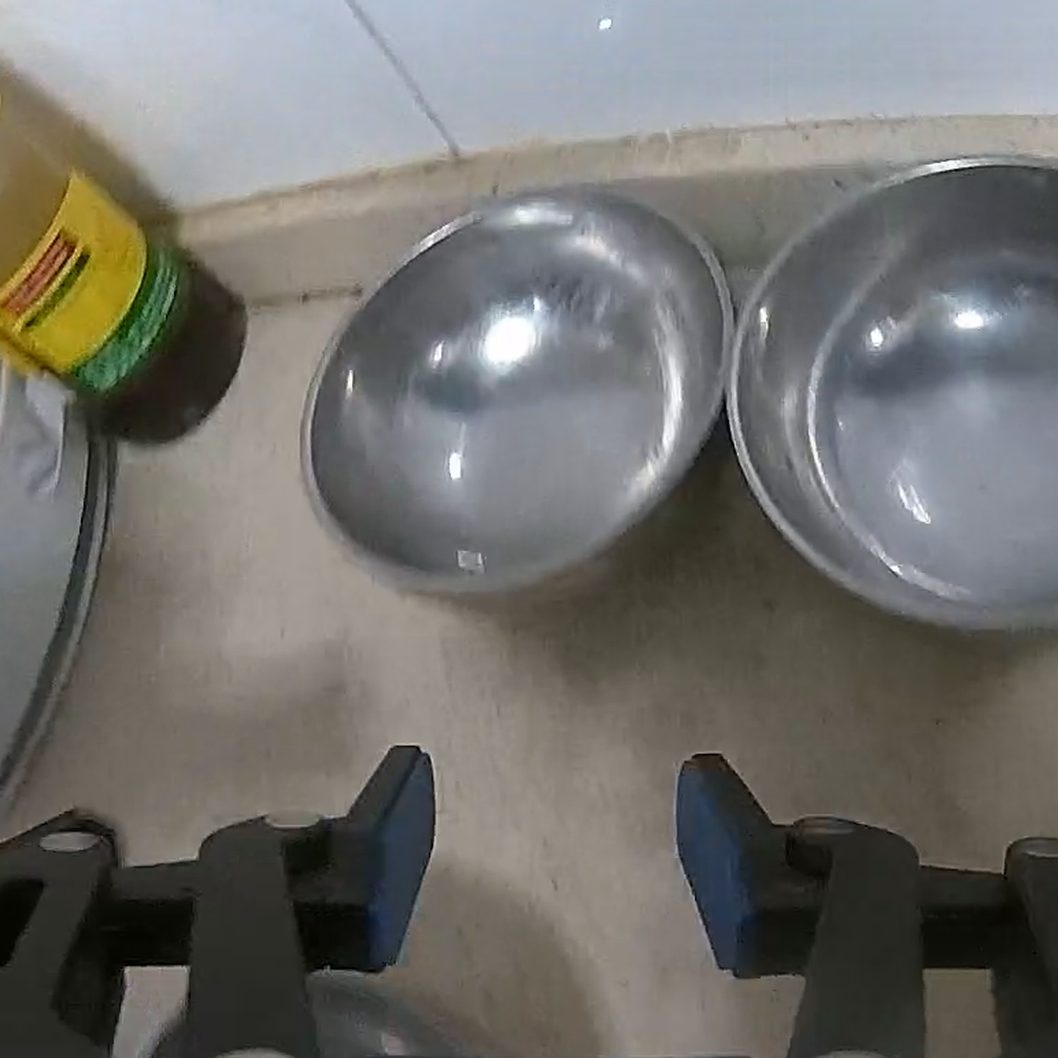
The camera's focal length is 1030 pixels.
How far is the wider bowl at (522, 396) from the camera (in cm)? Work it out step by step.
Real span ≈ 11.2 cm
Edges: (361, 554), (684, 230)
Apparent span = √((684 − 361)² + (554 − 230)²) = 457 px
Depth = focal length × real span / apparent span = 1030 × 11.2 / 457 = 25.2 cm
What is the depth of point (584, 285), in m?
0.263
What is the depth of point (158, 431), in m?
0.364
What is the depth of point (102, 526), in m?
0.365
